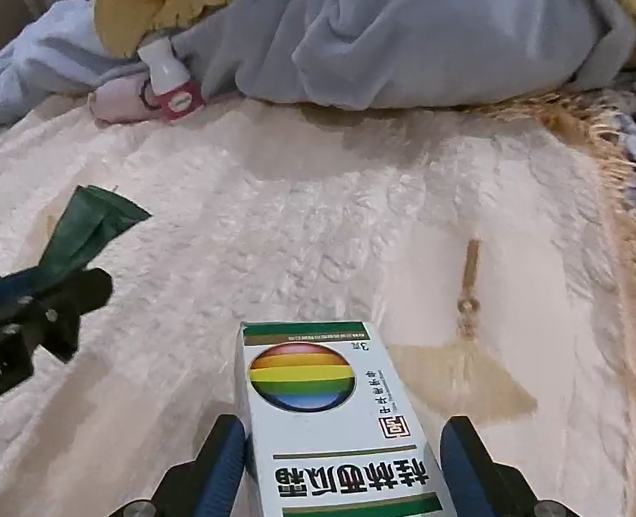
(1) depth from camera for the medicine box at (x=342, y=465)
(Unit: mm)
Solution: 103mm.
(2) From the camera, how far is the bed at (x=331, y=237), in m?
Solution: Roughly 0.283m.
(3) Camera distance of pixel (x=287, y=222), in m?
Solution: Estimated at 0.311m.
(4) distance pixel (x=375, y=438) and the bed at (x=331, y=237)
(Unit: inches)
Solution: Close to 7.2in.
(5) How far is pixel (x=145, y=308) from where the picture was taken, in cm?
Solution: Pixel (x=145, y=308) sits about 29.2cm away.
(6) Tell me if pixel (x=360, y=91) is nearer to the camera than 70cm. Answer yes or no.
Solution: yes
